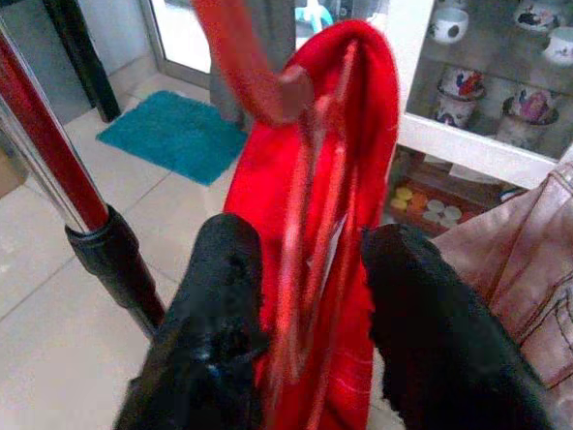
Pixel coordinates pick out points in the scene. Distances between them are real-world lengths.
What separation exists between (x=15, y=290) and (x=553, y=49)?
1.20 meters

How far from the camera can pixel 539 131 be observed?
586mm

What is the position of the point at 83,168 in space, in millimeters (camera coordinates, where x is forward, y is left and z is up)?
(184, 96, 22)

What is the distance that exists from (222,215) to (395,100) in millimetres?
88

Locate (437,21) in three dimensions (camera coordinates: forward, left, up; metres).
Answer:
(0.544, -0.214, 0.272)

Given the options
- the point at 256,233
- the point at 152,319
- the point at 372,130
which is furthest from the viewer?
the point at 152,319

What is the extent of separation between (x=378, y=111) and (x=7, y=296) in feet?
3.65

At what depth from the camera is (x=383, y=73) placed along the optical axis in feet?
0.47

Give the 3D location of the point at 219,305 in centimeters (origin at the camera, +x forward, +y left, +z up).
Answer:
(6.4, 1.1, -1.5)

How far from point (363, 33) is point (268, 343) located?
11.4 centimetres

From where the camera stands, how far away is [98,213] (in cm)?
19.9

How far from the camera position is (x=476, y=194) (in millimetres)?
751

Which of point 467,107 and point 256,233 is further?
point 467,107

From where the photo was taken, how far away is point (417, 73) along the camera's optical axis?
58.9 cm

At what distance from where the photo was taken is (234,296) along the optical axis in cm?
6.7

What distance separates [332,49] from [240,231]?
8.8 cm

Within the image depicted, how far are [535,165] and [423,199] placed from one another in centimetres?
25.7

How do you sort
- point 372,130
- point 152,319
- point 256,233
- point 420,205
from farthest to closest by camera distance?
point 420,205 > point 152,319 > point 372,130 > point 256,233

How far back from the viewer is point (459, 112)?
0.65 metres

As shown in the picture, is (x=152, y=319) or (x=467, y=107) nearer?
(x=152, y=319)

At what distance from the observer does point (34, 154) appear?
0.16 meters

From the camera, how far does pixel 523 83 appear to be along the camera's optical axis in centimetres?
56.6
